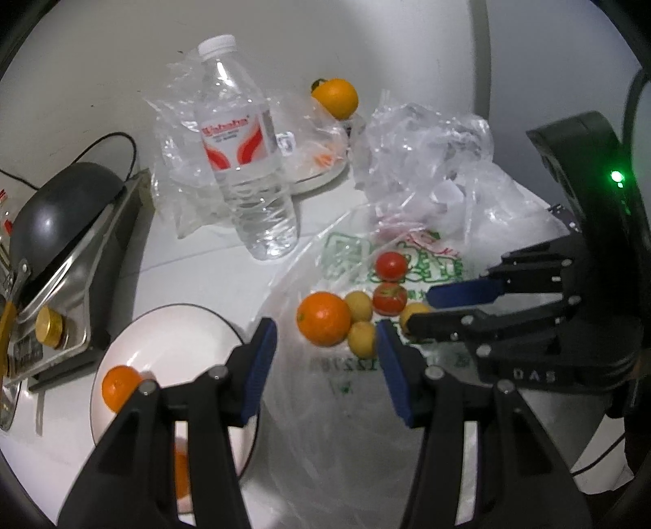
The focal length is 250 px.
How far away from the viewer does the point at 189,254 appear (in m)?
0.29

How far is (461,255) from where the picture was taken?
202 mm

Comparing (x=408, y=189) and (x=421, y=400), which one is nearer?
(x=421, y=400)

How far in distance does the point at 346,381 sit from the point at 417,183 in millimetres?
179

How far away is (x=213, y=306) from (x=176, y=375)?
0.267 feet

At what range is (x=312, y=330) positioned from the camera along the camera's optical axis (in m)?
0.17

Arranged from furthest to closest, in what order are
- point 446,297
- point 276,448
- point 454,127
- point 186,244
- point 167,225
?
point 167,225 → point 186,244 → point 454,127 → point 446,297 → point 276,448

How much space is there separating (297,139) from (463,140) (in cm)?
21.5

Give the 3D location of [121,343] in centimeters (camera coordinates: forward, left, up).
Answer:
(16.9, 19.3, -7.7)

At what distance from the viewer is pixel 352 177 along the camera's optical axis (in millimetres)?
372

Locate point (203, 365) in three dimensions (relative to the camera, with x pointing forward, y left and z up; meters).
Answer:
(0.174, 0.098, -0.084)

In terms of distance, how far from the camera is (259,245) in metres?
0.25

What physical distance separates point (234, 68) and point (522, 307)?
12.85 inches

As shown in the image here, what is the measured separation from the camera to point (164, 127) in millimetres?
232

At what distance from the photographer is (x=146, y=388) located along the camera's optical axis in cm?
6.1

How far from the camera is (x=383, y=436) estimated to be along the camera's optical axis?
0.13 m

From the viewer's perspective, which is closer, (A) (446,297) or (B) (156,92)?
(A) (446,297)
